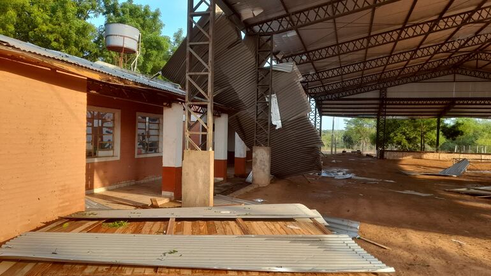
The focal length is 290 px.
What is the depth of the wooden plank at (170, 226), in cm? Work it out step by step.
Edge pixels: (171, 217), (169, 234)
True size ≈ 33.1 cm
Size in pixels = √((171 − 169)² + (234 − 217)²) = 17 px
Depth = focal length × true size / size in pixels = 290 × 33.1 / 17 = 564.6 cm
